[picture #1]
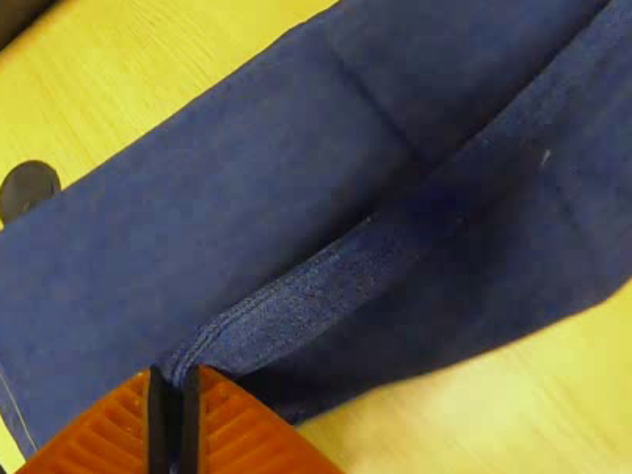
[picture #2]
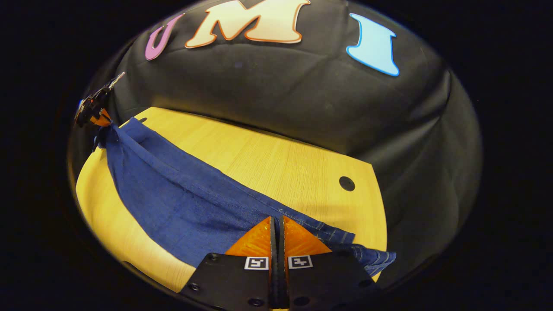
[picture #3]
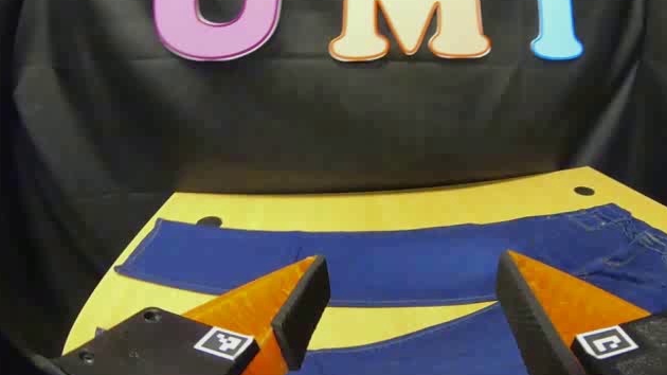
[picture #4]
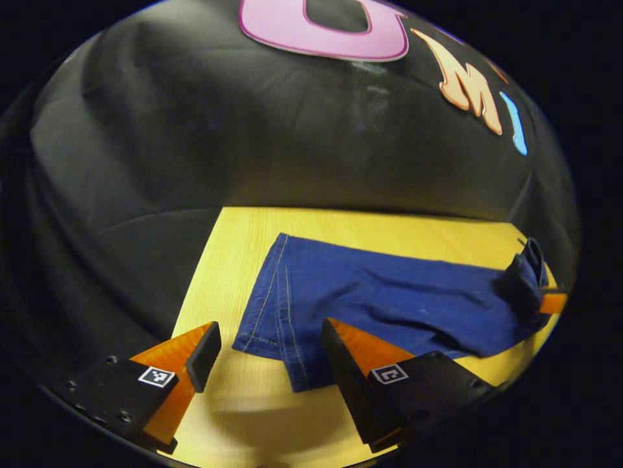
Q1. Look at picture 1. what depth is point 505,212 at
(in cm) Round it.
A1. about 22 centimeters

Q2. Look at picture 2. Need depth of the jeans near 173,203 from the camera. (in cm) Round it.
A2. about 20 centimeters

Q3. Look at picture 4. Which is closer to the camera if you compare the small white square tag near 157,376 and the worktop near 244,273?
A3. the small white square tag

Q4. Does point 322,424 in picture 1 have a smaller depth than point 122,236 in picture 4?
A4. yes

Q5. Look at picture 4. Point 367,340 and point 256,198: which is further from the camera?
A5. point 256,198

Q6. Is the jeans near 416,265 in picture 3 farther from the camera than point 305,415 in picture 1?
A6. yes

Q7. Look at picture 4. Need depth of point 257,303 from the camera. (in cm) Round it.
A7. about 21 centimeters

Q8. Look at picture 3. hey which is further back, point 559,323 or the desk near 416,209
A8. the desk near 416,209

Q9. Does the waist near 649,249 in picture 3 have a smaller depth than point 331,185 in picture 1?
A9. no

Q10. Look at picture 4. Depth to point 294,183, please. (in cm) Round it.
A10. about 37 centimeters

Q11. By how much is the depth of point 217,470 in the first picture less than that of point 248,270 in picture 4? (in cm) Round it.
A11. 17 centimeters

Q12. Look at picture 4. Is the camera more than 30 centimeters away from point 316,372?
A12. no

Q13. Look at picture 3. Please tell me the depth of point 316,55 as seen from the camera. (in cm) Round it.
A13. about 66 centimeters

